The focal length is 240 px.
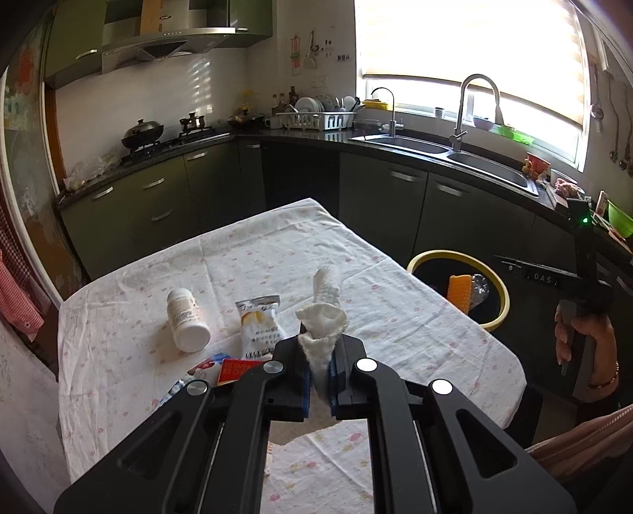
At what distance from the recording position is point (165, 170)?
1.19m

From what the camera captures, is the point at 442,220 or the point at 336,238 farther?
the point at 442,220

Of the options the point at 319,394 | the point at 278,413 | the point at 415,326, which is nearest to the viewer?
the point at 278,413

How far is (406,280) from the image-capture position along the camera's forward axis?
1.192ft

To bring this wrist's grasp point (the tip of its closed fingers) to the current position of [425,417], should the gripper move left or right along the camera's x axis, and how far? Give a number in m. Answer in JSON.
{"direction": "right", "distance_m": 0.035}

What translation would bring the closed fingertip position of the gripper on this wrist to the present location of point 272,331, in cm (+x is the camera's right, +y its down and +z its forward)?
(-4.6, 4.3, 12.8)

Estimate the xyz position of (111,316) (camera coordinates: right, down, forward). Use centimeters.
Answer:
(-33.3, 9.1, 29.0)

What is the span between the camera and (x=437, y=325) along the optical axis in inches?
11.31

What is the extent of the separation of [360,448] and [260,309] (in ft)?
0.63

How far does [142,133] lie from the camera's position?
108.1 centimetres

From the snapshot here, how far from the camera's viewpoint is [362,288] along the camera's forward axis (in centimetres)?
35.2

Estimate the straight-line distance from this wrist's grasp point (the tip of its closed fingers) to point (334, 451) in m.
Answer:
0.15

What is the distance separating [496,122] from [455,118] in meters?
0.40

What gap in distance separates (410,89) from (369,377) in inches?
61.34

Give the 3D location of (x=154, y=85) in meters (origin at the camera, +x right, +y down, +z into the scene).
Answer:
(-1.204, -1.319, 1.167)

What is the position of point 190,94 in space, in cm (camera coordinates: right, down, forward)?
(-98.5, -132.8, 141.9)

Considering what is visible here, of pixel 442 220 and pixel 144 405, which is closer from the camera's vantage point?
pixel 144 405

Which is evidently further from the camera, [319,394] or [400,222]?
[400,222]

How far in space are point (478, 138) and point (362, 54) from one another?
895mm

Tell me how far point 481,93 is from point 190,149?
171.5cm

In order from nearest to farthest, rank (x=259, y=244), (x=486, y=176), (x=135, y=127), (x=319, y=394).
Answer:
(x=319, y=394), (x=259, y=244), (x=486, y=176), (x=135, y=127)

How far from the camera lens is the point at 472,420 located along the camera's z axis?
45mm

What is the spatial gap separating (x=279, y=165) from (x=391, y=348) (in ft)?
3.99

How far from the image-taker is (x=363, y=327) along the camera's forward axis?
295mm

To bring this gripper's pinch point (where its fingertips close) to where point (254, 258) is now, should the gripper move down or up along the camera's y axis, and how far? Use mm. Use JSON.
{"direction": "up", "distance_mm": 39}

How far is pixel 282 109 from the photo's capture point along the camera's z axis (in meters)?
1.48

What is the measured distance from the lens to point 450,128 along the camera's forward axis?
1012 mm
